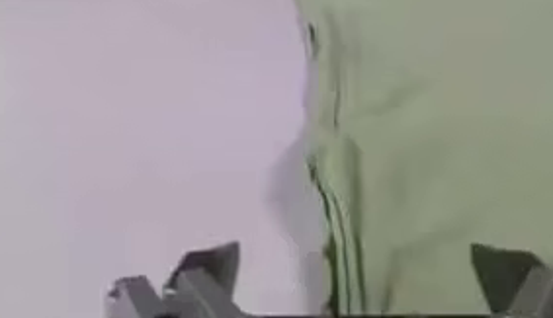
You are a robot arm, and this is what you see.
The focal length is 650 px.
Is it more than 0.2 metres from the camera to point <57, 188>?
Yes.
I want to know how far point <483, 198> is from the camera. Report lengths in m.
0.32 metres.
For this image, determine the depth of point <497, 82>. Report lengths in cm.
39 centimetres.
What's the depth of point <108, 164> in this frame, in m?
0.36 metres.
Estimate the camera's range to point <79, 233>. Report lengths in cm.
32 centimetres.
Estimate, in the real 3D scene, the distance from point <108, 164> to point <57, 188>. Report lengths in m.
0.03 metres.
